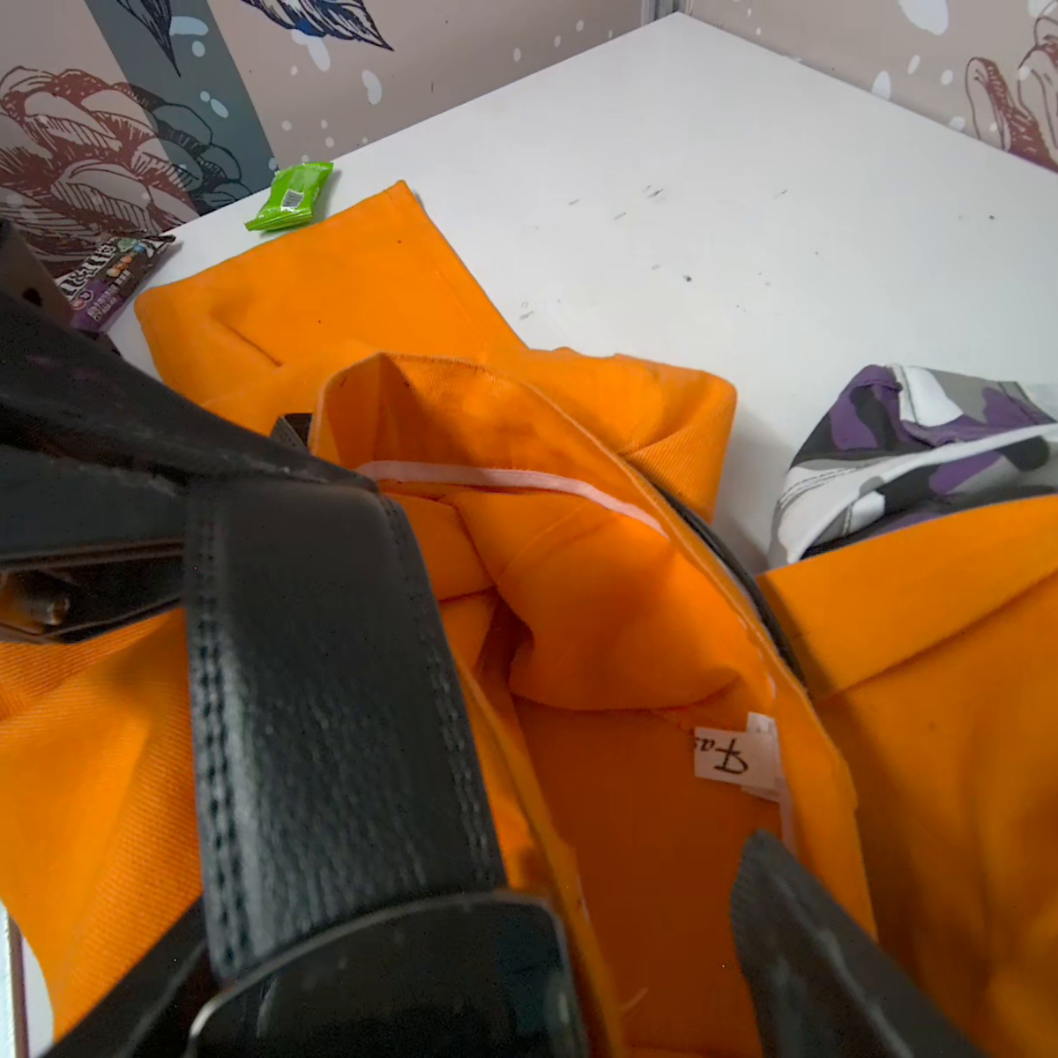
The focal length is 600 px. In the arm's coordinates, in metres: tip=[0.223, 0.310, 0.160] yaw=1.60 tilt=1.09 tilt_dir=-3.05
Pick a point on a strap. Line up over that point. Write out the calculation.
Strap: at (339, 784)
Spot straight below the gripper: (518, 861)
Gap right in the image ≈ -0.017 m
Gap up in the image ≈ 0.002 m
Image right, in the arm's axes = (cos(yaw), sin(yaw)) = (cos(1.60), sin(1.60)) = (-0.029, 1.000)
Image up, in the arm's axes = (-sin(yaw), cos(yaw)) = (-1.000, -0.029)
Move = gap right · image right + gap up · image up = -0.017 · (-0.029, 1.000) + 0.002 · (-1.000, -0.029) = (-0.002, -0.017) m
New position = tip + move = (0.223, 0.310) + (-0.002, -0.017) = (0.221, 0.293) m
Distance to move = √((-0.002)² + (-0.017)²) = 0.017 m
Lined up already (within 0.02 m)? 0.017 < 0.02, so yes
